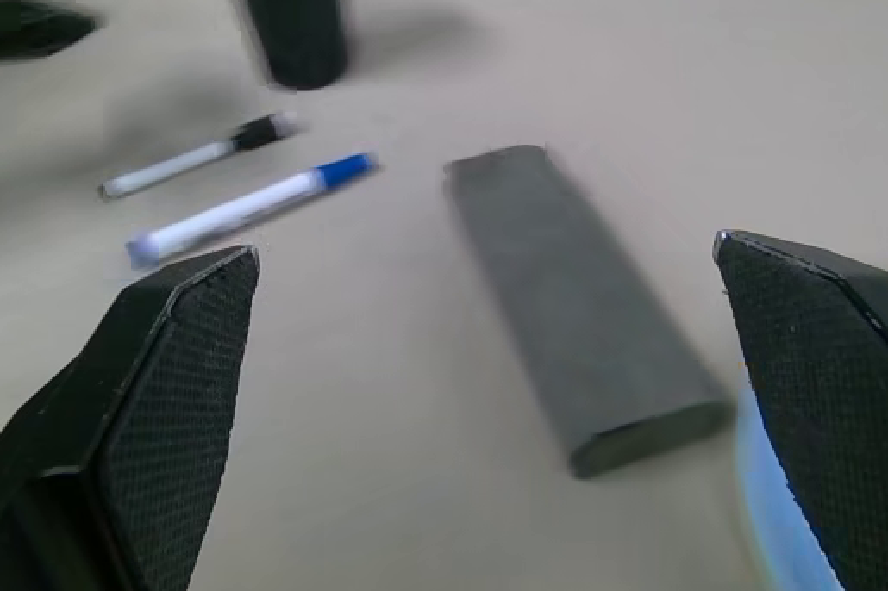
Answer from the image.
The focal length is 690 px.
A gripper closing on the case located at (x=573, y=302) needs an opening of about 5.6 cm.
